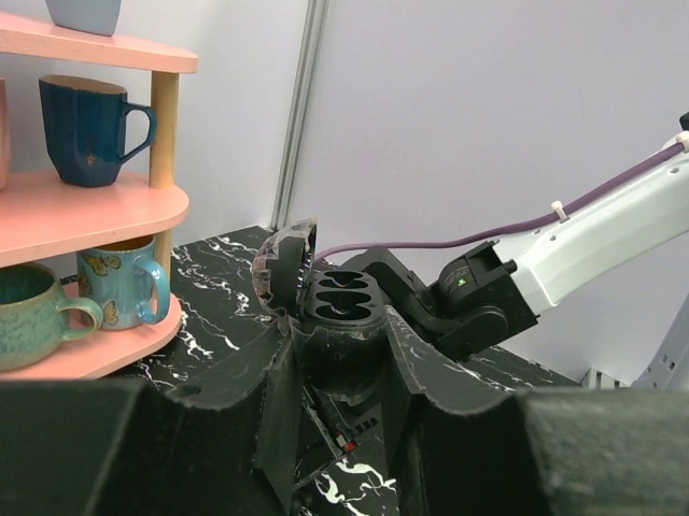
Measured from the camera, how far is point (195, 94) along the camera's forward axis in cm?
70.7

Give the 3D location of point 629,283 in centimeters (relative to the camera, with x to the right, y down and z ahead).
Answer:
(47.3, 3.6, 69.3)

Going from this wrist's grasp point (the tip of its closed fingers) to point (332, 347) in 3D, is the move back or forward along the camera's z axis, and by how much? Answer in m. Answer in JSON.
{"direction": "back", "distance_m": 0.044}

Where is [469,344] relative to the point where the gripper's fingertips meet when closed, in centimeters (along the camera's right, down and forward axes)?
(10.2, 4.8, 19.1)

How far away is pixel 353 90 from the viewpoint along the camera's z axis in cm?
85.1

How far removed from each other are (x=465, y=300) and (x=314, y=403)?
0.16 metres

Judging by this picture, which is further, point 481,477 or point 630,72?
point 630,72

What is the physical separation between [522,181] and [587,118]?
0.13m

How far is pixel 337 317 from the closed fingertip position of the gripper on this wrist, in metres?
0.03

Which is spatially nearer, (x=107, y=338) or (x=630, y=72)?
(x=107, y=338)

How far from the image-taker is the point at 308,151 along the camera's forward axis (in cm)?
94.8

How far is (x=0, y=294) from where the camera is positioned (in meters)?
0.45

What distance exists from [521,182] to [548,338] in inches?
11.73

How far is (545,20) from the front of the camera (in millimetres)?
652

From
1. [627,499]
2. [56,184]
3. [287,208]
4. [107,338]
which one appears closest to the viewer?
[627,499]

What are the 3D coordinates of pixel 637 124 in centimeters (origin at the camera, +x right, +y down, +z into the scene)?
(43.9, -20.8, 62.4)

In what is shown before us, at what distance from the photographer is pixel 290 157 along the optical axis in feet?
3.15

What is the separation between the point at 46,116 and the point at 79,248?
163 millimetres

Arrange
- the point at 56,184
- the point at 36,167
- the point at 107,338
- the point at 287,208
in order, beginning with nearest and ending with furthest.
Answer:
1. the point at 56,184
2. the point at 107,338
3. the point at 36,167
4. the point at 287,208

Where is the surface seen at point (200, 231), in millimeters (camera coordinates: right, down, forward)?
(-296, -62, 855)

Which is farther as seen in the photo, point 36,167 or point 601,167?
point 601,167

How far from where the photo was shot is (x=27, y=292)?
0.46 m

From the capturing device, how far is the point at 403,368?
89 mm

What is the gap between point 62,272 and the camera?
0.61m

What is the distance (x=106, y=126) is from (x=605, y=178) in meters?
0.71

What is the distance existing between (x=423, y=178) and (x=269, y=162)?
35.0cm

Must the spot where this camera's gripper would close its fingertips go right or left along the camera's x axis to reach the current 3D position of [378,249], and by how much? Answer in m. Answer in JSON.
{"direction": "right", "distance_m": 0.030}
